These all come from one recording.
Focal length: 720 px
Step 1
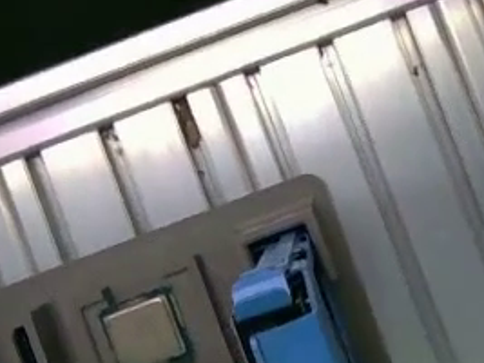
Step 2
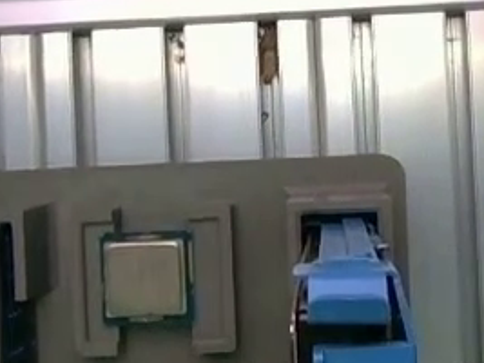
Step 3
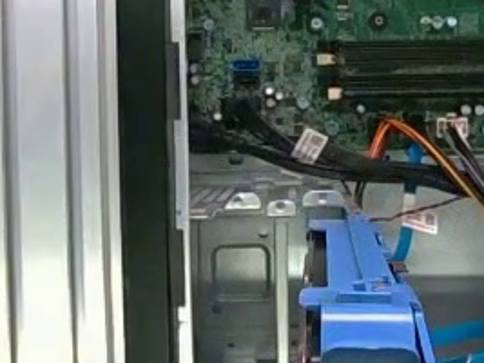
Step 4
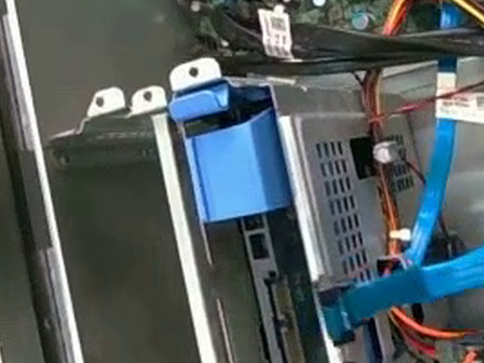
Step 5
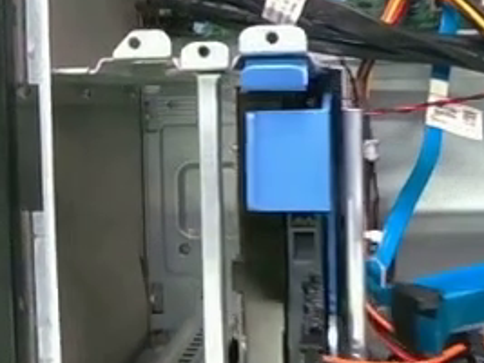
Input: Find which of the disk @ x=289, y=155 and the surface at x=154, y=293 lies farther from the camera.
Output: Between the disk @ x=289, y=155 and the surface at x=154, y=293, the more distant from the lens is the surface at x=154, y=293.
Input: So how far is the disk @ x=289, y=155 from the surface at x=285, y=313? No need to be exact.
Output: The vector from the disk @ x=289, y=155 to the surface at x=285, y=313 has a length of 4 centimetres.
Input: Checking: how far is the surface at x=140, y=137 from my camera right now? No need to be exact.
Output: In this image, the depth of the surface at x=140, y=137 is roughly 34 centimetres.
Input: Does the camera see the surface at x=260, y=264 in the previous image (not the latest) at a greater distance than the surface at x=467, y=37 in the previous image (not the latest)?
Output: no
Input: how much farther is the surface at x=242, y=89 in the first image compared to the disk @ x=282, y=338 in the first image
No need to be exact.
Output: The extra depth of the surface at x=242, y=89 in the first image over the disk @ x=282, y=338 in the first image is 16 centimetres.
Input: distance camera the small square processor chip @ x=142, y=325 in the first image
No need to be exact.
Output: The estimated depth of the small square processor chip @ x=142, y=325 in the first image from the camera is 35 centimetres.
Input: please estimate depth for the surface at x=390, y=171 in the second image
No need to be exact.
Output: Measured from the camera, the surface at x=390, y=171 in the second image is 29 centimetres away.
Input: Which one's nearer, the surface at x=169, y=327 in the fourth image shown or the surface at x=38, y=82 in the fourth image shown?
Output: Of the surface at x=169, y=327 in the fourth image shown and the surface at x=38, y=82 in the fourth image shown, the camera is closer to the surface at x=38, y=82 in the fourth image shown.
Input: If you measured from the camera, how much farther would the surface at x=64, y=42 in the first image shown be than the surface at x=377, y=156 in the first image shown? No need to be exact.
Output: From the viewpoint, the surface at x=64, y=42 in the first image shown is farther than the surface at x=377, y=156 in the first image shown by approximately 86 centimetres.
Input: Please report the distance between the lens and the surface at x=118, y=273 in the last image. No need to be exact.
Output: From the lens, the surface at x=118, y=273 in the last image is about 31 centimetres away.
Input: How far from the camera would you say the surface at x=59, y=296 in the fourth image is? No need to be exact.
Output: The camera sees the surface at x=59, y=296 in the fourth image at a depth of 24 centimetres.
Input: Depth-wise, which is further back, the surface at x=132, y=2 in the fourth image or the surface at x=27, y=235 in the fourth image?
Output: Comparing how far the surface at x=132, y=2 in the fourth image and the surface at x=27, y=235 in the fourth image are from the camera, the farther is the surface at x=132, y=2 in the fourth image.
